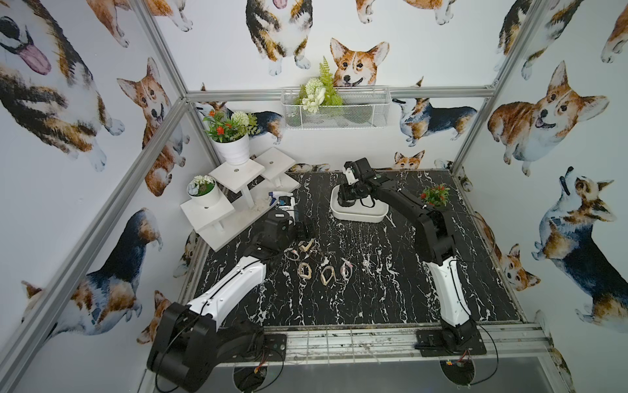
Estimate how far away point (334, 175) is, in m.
1.233
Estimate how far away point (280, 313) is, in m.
0.823
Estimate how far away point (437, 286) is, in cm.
65.7
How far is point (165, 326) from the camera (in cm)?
41.7
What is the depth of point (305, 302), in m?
0.845
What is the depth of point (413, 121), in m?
1.081
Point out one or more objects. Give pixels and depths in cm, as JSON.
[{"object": "small white pot white flowers", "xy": [203, 190], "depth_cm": 85.9}, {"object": "beige slim strap watch", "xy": [325, 282], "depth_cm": 85.9}, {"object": "white tiered plant stand", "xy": [250, 185], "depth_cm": 119.2}, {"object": "large white pot red flowers", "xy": [230, 135], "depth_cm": 86.1}]
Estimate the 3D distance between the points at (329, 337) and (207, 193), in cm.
62.8
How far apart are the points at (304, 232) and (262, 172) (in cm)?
32.8
